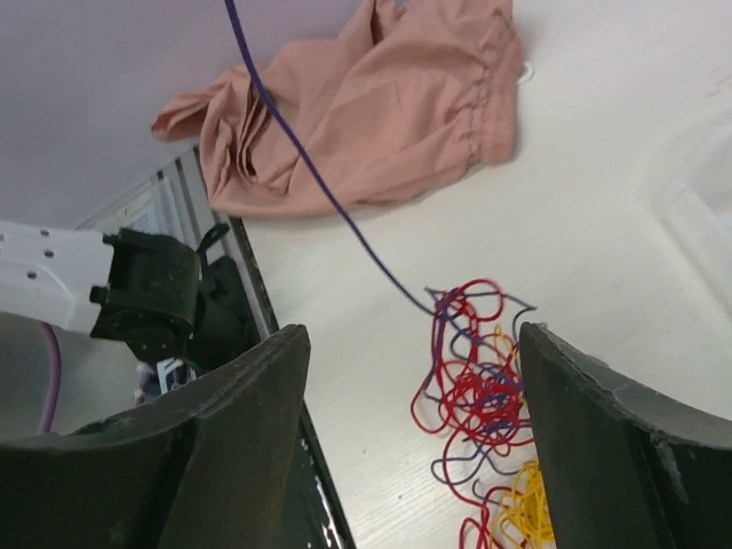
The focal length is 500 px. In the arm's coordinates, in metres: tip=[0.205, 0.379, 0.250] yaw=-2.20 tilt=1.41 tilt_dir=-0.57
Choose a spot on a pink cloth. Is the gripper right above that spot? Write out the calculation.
Pink cloth: at (392, 94)
Going straight down, the gripper lands at: (528, 457)
Offset right in the picture ≈ -0.085 m
Offset up in the picture ≈ 0.330 m
Picture right, in the arm's axes = (cos(yaw), sin(yaw)) = (cos(-2.20), sin(-2.20)) = (-0.589, -0.808)
Picture up, in the arm's axes = (-sin(yaw), cos(yaw)) = (0.808, -0.589)
Move = offset right · picture right + offset up · picture up = -0.085 · (-0.589, -0.808) + 0.330 · (0.808, -0.589) = (0.317, -0.126) m
Goal = tip + move = (0.205, 0.379) + (0.317, -0.126) = (0.522, 0.253) m
Length of the move = √(0.317² + (-0.126)²) = 0.341 m
Lined up (within 0.02 m)? 0.341 ≥ 0.02, so no
